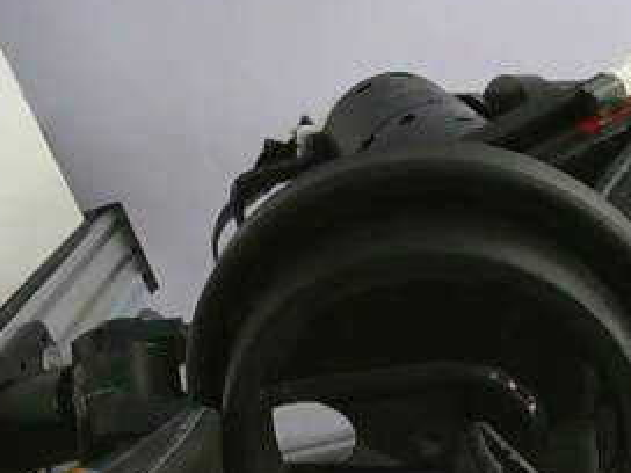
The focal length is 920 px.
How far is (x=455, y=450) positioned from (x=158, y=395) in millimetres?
402

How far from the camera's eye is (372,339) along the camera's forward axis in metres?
0.15

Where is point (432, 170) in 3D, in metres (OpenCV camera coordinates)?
(0.018, -0.010, 0.141)

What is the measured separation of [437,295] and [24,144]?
0.66 m

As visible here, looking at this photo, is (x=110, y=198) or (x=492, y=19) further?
(x=110, y=198)

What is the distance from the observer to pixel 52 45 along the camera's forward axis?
815 millimetres

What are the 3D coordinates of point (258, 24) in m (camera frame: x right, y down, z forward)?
(-0.047, -0.176, 0.791)

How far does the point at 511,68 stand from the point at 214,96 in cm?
25.7

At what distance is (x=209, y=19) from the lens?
793 mm

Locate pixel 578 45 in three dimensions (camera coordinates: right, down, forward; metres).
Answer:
(0.220, -0.159, 0.768)

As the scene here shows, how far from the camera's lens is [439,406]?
14.8 centimetres

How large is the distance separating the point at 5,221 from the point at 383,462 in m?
0.59

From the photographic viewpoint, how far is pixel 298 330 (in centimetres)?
14.5

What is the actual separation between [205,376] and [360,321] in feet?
0.11

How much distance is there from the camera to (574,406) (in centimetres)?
14.5

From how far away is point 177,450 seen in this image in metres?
0.12

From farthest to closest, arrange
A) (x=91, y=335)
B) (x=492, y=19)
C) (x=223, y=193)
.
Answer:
(x=223, y=193), (x=492, y=19), (x=91, y=335)

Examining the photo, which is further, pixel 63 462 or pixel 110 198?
pixel 110 198

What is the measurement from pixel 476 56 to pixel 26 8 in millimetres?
382

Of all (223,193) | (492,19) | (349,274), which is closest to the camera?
(349,274)

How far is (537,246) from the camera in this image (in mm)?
138

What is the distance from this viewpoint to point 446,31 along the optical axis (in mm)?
776

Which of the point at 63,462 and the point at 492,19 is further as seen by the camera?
the point at 492,19
